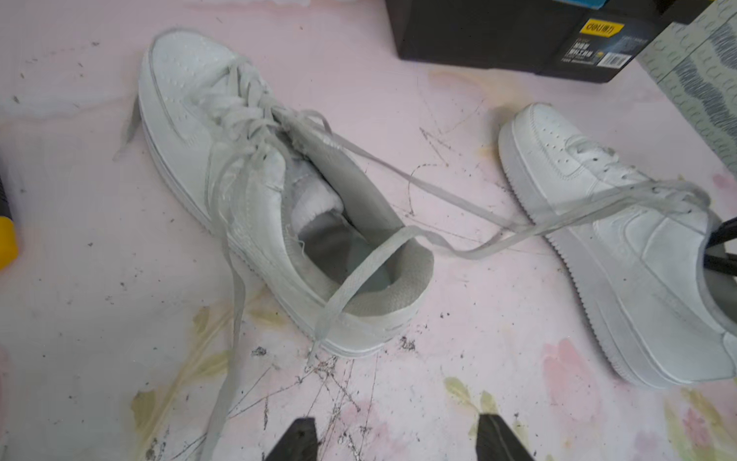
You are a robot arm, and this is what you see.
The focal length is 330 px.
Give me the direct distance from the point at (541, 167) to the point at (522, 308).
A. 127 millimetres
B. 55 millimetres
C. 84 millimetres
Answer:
A
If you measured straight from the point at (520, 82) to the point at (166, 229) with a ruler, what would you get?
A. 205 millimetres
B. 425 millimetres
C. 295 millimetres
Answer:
B
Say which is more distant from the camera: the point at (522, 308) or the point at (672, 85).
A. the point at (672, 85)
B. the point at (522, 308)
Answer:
A
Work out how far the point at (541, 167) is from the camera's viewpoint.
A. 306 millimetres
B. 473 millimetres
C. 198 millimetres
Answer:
A
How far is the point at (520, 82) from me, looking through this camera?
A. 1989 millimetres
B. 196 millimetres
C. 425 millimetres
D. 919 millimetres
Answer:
C
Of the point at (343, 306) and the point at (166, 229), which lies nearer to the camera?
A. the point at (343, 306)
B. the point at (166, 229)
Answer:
A
